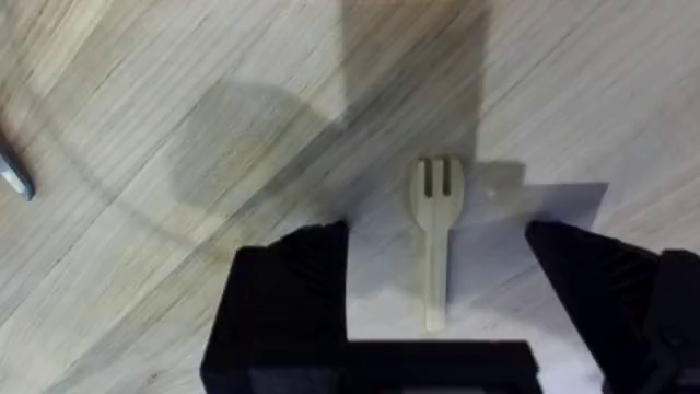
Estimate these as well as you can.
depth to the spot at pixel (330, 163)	18.8 cm.
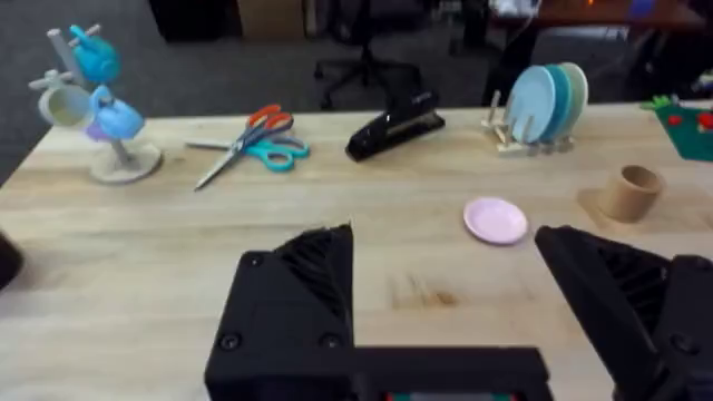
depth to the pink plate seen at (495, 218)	53.7 cm.
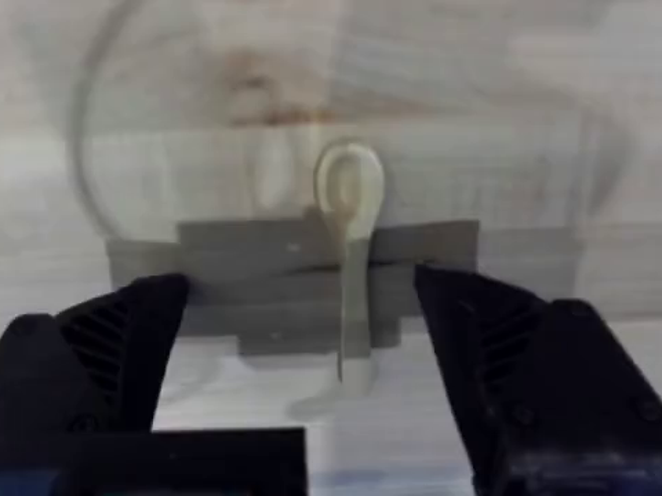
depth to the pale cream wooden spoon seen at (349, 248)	20.1 cm.
